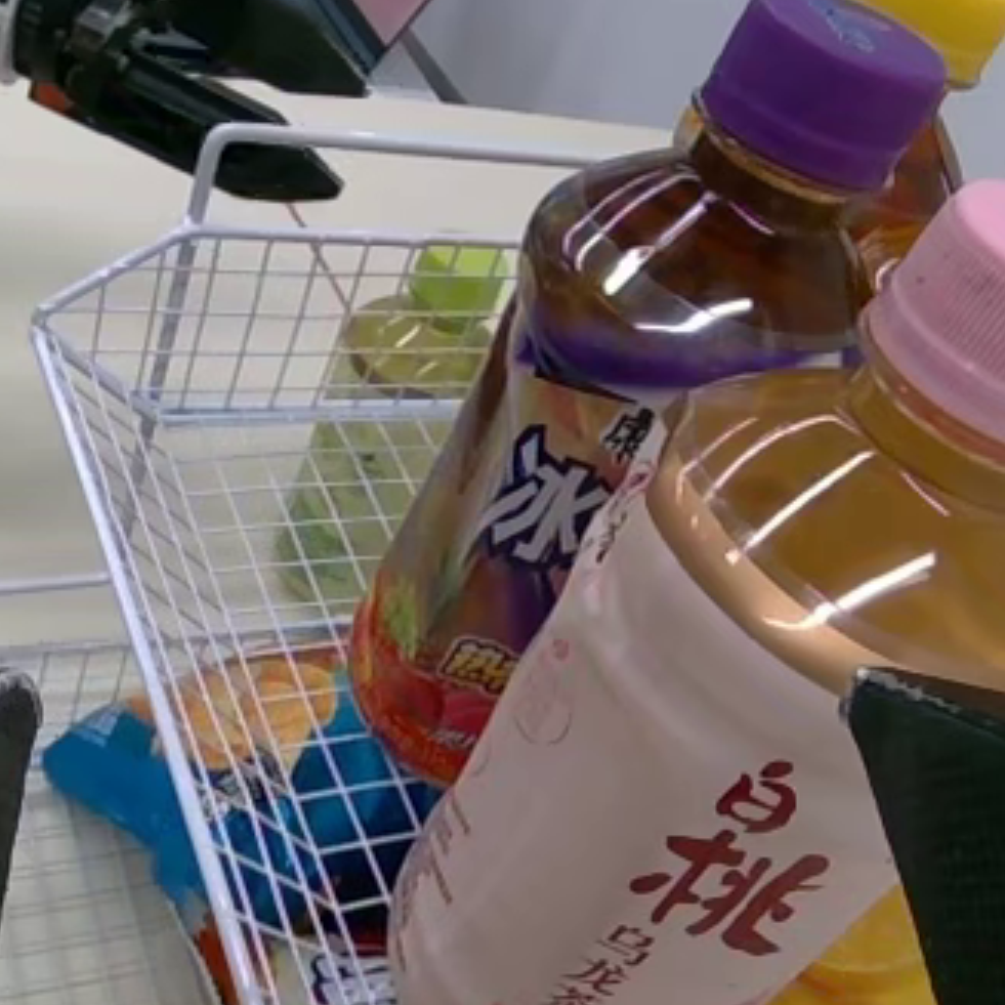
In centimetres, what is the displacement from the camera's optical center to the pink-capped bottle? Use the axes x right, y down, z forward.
(3.7, 3.2, 15.3)
